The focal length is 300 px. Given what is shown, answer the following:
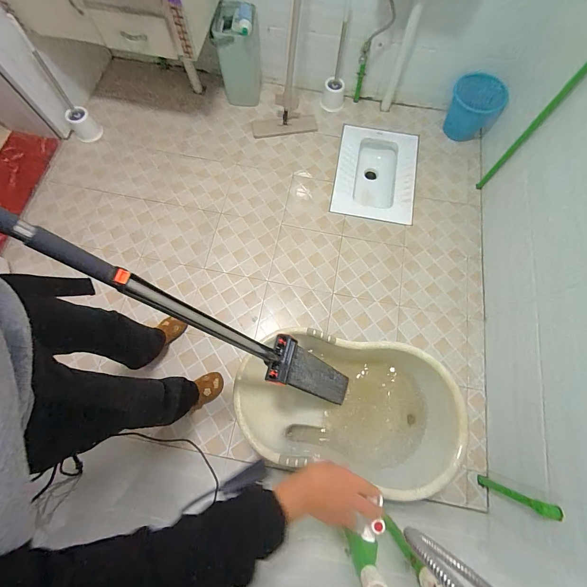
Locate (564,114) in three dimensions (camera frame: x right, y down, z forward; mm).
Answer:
(1058, -701, 1165)

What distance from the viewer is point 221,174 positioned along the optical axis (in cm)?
156.2

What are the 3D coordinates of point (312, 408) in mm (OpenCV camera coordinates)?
(71, 427, 1110)

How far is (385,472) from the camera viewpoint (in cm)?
106.7

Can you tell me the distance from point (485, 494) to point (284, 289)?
109.6 centimetres

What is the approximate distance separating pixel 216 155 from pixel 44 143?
0.906 m

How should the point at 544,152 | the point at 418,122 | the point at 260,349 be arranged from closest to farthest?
the point at 260,349, the point at 544,152, the point at 418,122

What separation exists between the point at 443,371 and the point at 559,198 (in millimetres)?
1068

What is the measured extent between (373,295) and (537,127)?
37.33 inches

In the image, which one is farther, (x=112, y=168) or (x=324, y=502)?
(x=112, y=168)

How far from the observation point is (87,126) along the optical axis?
60.26 inches

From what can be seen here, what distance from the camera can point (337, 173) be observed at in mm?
1602

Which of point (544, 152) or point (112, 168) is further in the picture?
point (112, 168)

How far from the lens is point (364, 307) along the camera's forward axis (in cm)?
135.6

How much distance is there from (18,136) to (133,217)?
818 millimetres

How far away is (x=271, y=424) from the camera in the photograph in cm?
100.9

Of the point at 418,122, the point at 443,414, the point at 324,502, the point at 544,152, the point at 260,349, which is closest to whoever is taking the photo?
the point at 324,502

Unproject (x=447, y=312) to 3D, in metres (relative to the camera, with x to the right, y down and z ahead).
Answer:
(0.698, 0.087, 1.351)

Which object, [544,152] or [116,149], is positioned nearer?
[544,152]

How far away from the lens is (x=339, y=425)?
111.8 centimetres

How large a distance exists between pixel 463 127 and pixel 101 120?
2.004 m

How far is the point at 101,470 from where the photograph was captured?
94.0 cm

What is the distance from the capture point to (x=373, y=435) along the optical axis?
3.664 feet
